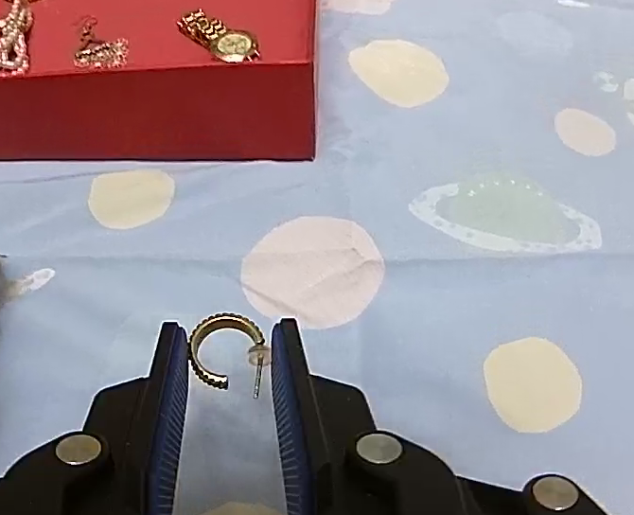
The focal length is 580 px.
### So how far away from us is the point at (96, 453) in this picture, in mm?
78 millimetres.

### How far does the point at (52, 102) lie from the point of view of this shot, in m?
I'd say 0.202 metres.

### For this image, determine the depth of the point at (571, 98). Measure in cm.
24.6 centimetres.

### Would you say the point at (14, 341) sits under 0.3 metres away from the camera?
Yes

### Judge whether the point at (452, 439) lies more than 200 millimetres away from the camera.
No

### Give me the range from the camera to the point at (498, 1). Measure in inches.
The camera is 11.4 inches from the point at (498, 1).

